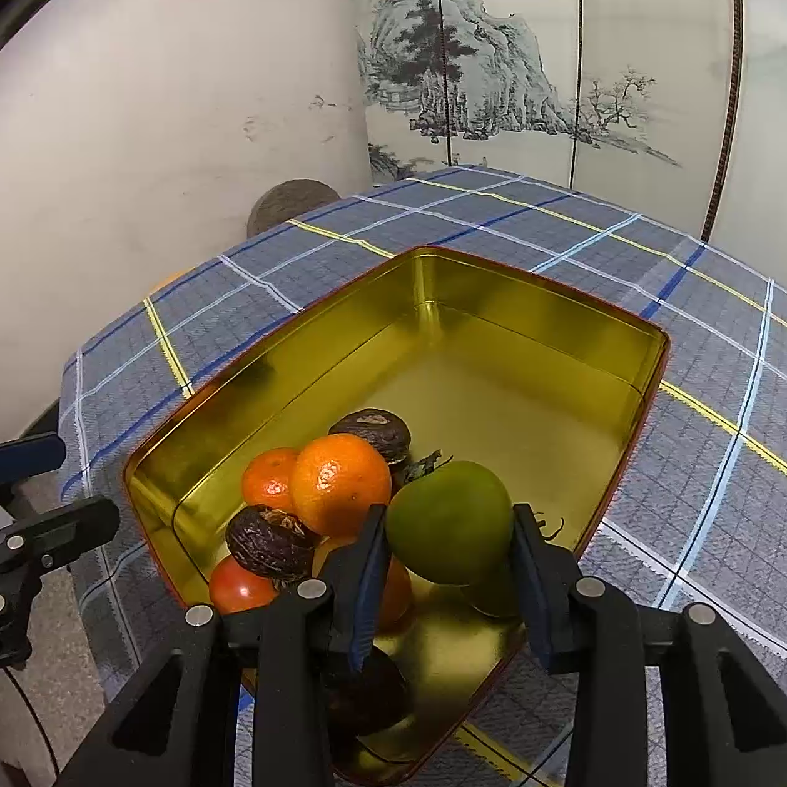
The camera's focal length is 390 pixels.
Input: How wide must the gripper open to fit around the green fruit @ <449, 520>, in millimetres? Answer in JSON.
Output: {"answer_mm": 36}
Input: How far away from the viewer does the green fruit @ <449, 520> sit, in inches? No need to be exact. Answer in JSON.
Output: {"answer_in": 4}
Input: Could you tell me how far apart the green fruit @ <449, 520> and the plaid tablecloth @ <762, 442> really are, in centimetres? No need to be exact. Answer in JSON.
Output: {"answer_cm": 22}
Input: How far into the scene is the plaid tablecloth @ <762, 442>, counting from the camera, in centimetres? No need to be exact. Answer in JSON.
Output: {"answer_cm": 19}
